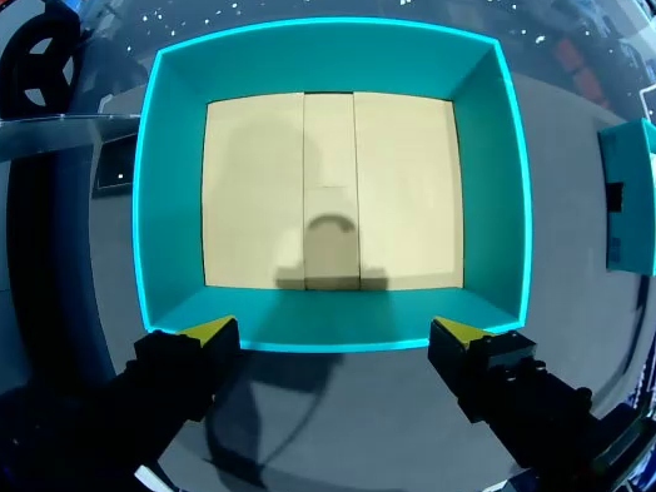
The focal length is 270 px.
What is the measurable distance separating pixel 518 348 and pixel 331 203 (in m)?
0.286

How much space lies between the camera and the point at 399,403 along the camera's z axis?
356 millimetres

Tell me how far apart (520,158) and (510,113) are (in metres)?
0.047

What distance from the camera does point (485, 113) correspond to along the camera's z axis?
0.759 feet

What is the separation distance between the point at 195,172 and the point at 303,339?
0.256m

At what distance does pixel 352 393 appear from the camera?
0.356 metres

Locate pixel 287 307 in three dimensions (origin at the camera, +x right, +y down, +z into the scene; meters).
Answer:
(-0.045, 0.067, 0.281)

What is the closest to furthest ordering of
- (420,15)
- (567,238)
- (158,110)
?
(158,110) → (420,15) → (567,238)

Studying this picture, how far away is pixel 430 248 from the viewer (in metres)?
0.329

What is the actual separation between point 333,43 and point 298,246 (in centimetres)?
24.1

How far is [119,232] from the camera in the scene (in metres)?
0.348

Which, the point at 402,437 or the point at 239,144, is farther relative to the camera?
the point at 402,437

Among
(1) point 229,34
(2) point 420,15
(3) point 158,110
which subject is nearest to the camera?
(1) point 229,34

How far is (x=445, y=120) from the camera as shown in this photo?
312 millimetres

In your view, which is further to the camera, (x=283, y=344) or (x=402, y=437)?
(x=402, y=437)

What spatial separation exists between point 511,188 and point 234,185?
32.7 cm

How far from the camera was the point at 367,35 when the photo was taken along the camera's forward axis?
19.7 cm

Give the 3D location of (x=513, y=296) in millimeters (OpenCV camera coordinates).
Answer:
(180, 53, 211)

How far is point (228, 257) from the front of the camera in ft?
1.113

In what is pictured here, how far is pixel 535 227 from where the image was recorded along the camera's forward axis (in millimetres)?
324

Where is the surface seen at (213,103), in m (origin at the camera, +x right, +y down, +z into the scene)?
(-0.171, -0.203, 0.319)

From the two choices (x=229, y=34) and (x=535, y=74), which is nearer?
(x=229, y=34)

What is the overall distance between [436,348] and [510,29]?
22.90 inches
